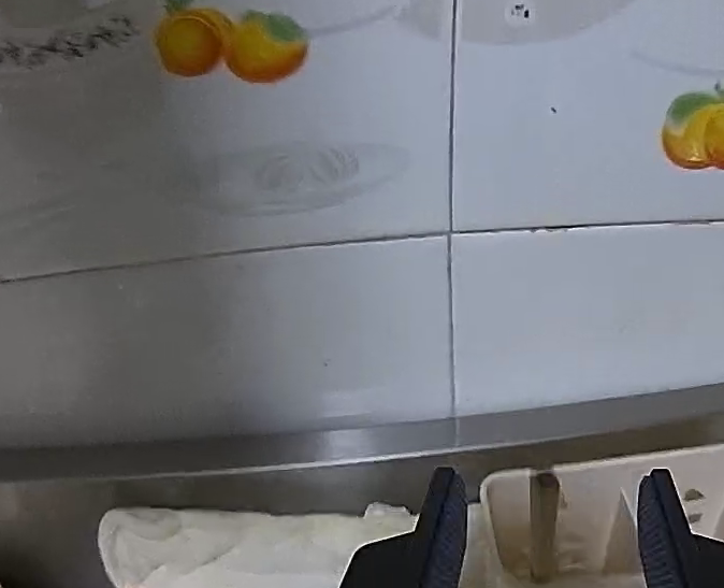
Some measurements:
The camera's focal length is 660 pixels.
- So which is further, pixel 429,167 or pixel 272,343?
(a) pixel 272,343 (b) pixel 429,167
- a
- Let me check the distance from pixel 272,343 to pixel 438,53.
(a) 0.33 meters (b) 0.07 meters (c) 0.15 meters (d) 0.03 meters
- c
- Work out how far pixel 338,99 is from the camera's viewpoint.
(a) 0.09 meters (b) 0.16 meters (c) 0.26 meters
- c
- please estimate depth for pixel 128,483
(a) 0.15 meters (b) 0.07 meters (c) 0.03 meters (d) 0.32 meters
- d
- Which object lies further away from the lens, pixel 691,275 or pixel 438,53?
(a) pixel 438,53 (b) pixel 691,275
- b
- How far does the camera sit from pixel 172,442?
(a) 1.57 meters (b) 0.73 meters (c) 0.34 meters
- c
